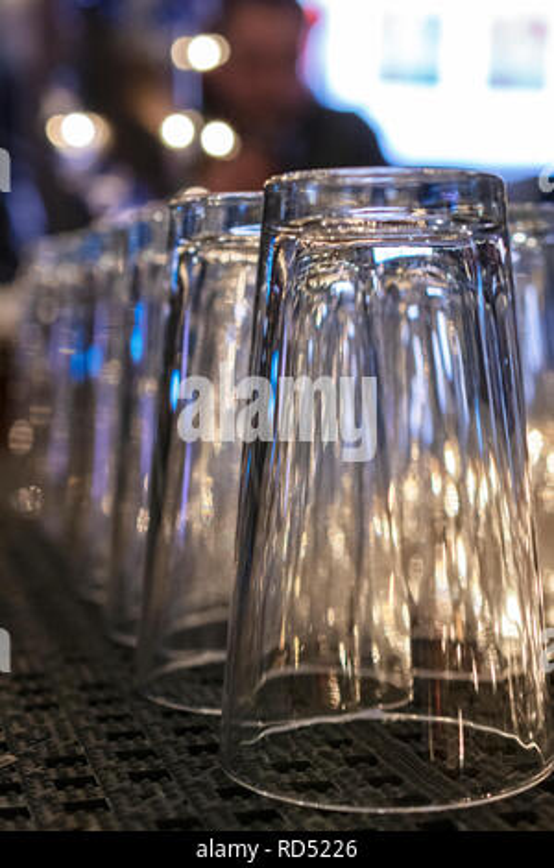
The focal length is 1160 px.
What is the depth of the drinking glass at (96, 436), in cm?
78.0
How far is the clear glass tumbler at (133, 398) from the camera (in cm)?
62.2
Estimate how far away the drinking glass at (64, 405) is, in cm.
90.9
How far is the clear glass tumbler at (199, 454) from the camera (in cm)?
49.8
